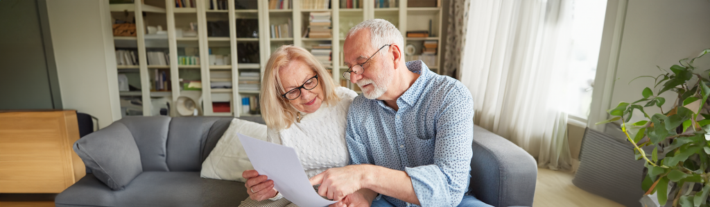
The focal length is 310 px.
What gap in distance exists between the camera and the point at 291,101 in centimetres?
116

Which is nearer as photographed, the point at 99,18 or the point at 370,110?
the point at 370,110

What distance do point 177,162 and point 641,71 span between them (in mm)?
2299

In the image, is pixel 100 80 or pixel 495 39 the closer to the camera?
pixel 495 39

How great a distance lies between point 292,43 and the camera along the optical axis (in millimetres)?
3598

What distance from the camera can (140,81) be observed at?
12.1 feet

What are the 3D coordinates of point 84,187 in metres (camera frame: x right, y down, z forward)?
(-1.42, 0.44, 1.65)

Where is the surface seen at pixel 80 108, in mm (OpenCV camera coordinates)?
(-3147, 60, 3586)

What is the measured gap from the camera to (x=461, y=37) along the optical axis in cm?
312

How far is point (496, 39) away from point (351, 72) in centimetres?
168

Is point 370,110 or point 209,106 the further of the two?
point 209,106

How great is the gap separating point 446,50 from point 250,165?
8.49ft

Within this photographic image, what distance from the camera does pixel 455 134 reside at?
35.8 inches

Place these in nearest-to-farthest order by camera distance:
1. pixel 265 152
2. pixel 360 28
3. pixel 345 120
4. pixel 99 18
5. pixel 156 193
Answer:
pixel 265 152 → pixel 360 28 → pixel 345 120 → pixel 156 193 → pixel 99 18

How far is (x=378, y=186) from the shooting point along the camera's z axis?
0.86 metres

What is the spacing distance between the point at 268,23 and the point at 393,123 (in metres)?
2.87

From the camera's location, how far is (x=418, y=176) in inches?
32.6

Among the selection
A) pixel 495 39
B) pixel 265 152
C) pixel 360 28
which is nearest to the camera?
pixel 265 152

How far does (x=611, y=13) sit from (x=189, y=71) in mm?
3880

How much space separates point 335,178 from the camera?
33.2 inches

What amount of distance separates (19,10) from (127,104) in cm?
134

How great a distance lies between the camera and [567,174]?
152cm

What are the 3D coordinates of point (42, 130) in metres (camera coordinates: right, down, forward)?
(-2.14, 0.18, 2.14)
